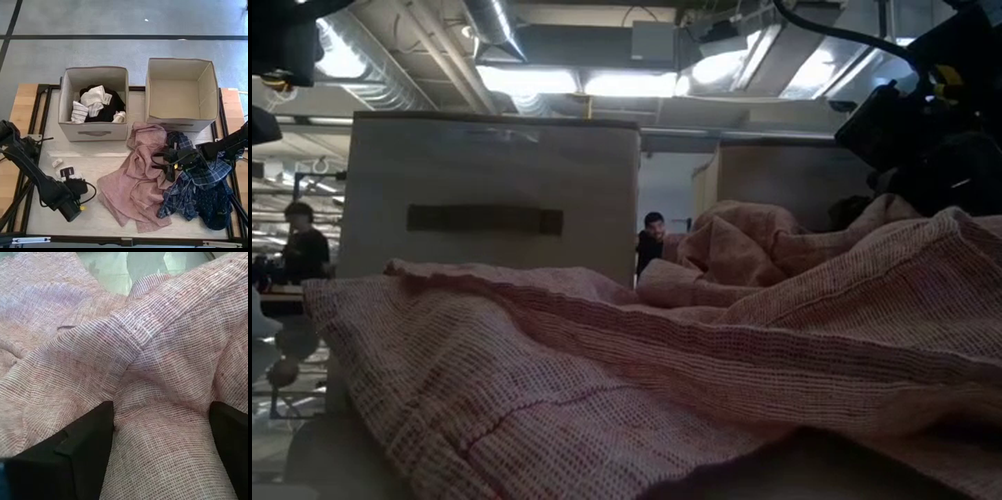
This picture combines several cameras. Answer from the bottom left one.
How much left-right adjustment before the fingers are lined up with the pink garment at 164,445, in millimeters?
2 millimetres left.
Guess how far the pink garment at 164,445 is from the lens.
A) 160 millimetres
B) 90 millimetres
B)
